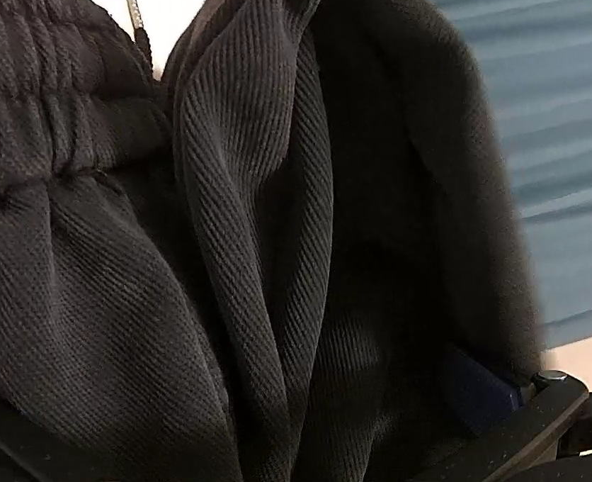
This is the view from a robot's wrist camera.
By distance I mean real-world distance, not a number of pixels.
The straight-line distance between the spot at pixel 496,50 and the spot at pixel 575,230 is 0.70 m.
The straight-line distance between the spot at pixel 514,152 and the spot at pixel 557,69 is 0.29 m.
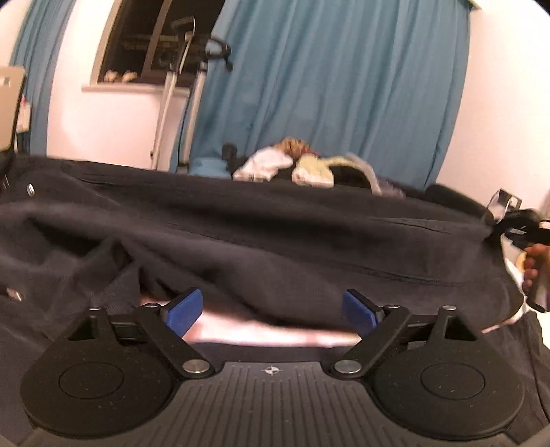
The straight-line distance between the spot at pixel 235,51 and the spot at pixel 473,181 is 1.59 m.
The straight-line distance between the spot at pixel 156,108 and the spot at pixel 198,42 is 0.48 m.
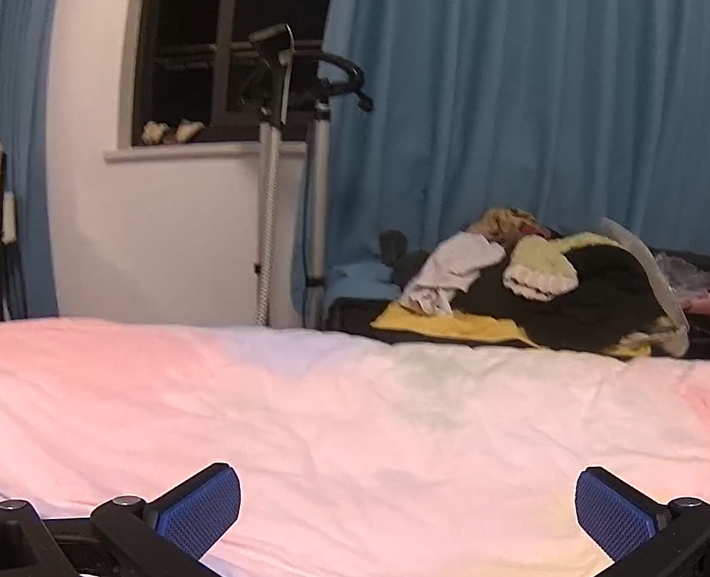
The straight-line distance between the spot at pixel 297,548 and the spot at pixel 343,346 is 0.29 m.
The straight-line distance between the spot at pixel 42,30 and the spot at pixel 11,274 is 0.83 m.
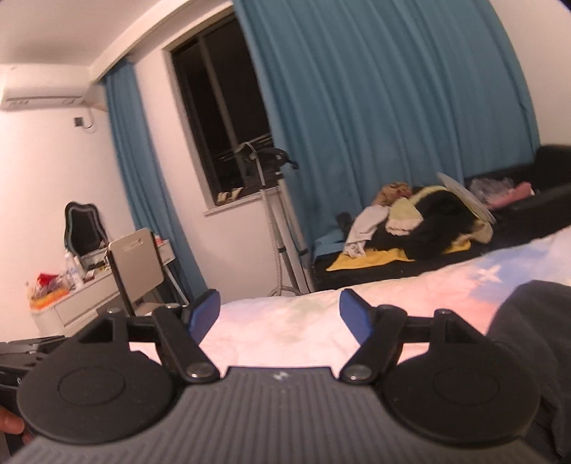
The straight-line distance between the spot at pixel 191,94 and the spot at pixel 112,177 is 0.90 m.
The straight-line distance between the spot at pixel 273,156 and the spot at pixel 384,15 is 1.10 m.
